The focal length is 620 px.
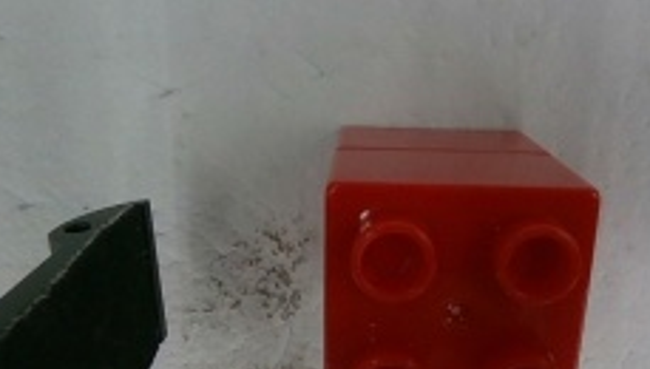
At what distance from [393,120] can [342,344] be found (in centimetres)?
4.6

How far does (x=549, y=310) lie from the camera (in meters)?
0.070

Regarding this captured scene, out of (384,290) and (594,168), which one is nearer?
(384,290)

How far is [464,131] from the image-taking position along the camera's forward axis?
0.104 metres

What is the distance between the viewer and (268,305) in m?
0.116

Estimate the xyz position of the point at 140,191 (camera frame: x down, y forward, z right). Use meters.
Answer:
(0.001, 0.112, -0.032)

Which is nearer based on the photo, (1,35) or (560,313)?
(560,313)

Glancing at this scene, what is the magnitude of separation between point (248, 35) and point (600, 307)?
0.081 m

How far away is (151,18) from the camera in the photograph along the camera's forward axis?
10.5 cm

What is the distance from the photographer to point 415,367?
7.0 cm

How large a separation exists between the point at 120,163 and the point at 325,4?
45 millimetres

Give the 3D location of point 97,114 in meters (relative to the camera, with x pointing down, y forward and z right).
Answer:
(-0.012, 0.109, -0.039)

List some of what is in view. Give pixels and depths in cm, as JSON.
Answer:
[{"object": "red four-stud brick", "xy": [458, 293], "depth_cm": 7.0}]

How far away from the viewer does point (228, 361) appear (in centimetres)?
12.0

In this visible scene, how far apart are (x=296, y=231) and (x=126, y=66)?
40 mm

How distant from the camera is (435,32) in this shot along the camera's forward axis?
102mm

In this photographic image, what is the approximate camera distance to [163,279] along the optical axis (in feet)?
0.382
